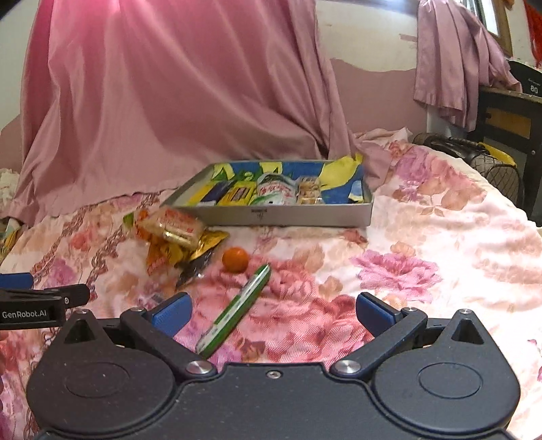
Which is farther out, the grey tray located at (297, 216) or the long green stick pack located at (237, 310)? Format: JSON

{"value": "grey tray"}

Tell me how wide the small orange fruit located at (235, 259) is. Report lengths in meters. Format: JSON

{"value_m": 0.034}

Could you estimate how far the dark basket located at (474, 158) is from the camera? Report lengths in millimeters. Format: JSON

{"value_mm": 437}

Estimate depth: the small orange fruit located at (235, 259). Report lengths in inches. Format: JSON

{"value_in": 12.1}

